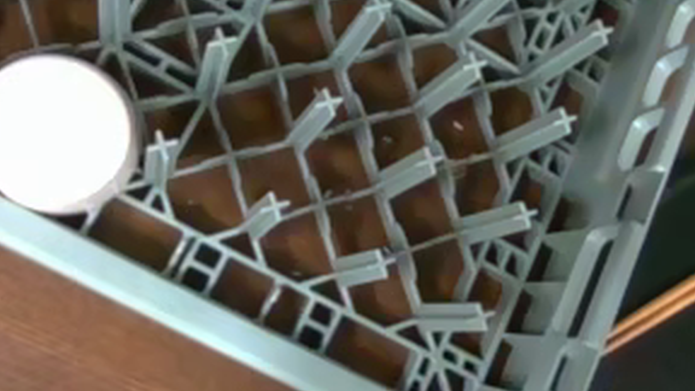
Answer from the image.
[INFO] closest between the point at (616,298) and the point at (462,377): The point at (616,298)
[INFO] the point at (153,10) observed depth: 42 centimetres
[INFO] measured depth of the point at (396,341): 42 centimetres
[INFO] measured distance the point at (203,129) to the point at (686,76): 25 centimetres
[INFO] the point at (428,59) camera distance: 46 centimetres
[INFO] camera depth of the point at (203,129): 42 centimetres
